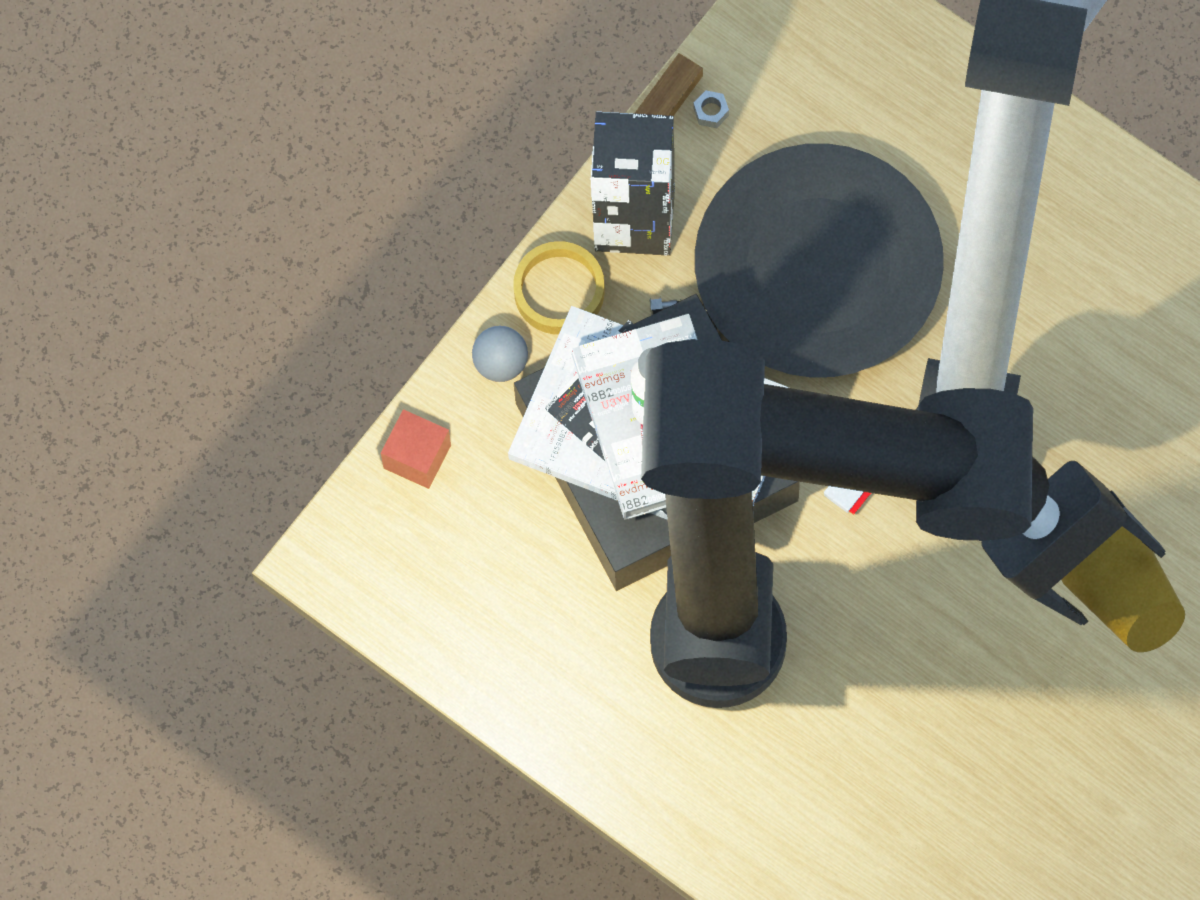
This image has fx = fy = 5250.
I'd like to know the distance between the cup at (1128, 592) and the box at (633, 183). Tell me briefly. Best guess: 2.1 feet.
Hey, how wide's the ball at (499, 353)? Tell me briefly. Maybe 0.2 feet.
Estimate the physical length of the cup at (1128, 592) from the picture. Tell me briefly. Around 0.4 feet long.
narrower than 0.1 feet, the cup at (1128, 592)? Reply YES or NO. NO.
